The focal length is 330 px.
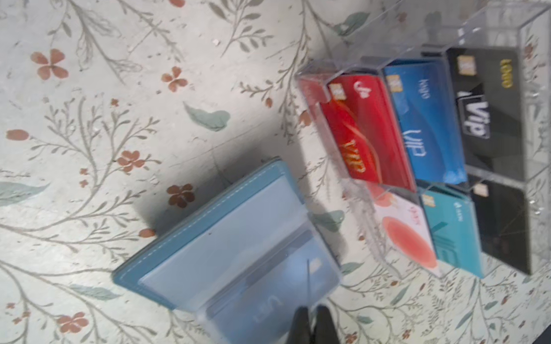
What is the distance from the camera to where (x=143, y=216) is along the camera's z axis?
0.22 meters

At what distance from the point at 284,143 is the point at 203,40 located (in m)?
0.08

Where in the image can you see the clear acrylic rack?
[499,27]

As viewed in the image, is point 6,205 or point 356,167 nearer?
point 6,205

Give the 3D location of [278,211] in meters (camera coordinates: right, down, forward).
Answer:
(0.003, 0.023, 0.219)

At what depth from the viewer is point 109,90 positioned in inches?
7.06

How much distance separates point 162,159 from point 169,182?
0.60 inches

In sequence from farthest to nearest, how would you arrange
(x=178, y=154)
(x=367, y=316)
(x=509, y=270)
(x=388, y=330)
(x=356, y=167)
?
(x=509, y=270) > (x=388, y=330) > (x=367, y=316) > (x=356, y=167) > (x=178, y=154)

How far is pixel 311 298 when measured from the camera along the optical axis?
26.2cm

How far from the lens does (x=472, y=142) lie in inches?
7.93

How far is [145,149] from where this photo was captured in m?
0.20

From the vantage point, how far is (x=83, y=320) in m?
0.23

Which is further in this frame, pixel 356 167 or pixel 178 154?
pixel 356 167

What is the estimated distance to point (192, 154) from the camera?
210mm

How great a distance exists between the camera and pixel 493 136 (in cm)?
18.5

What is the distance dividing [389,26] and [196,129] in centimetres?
14.7

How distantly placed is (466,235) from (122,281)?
0.729ft

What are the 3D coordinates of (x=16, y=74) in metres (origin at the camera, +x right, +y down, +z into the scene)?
(-0.117, -0.043, 0.163)
